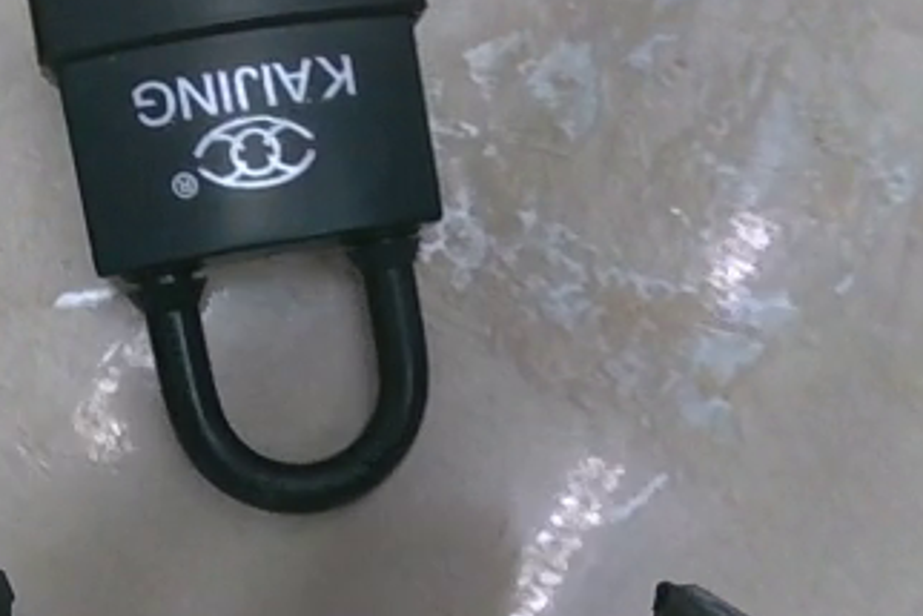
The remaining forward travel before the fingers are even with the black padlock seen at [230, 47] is 6 centimeters.
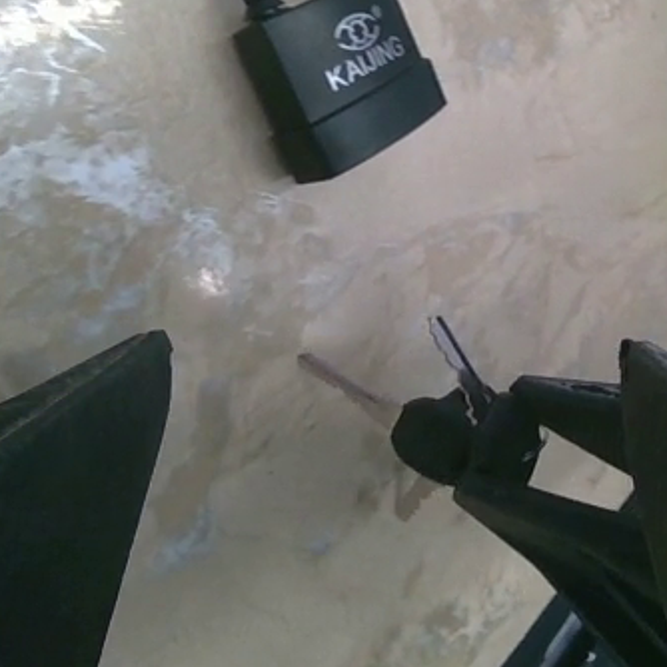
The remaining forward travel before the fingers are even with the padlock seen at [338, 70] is 10 centimeters.
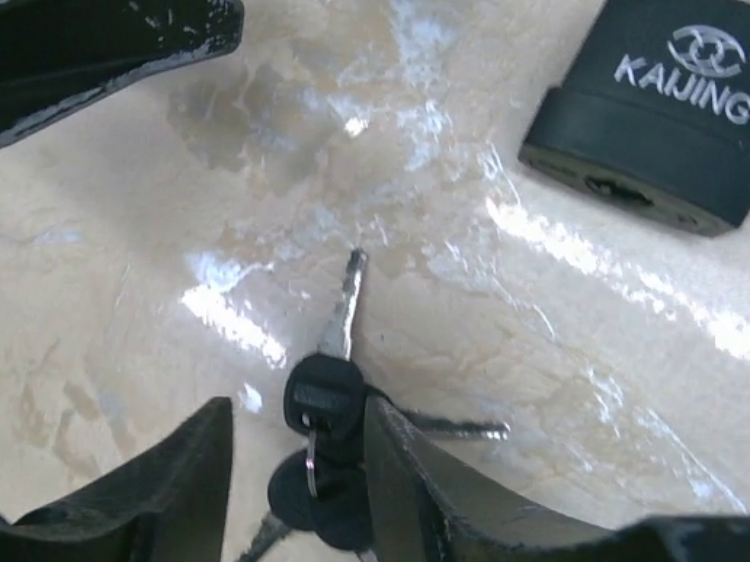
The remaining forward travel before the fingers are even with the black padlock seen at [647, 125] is 5 centimeters.
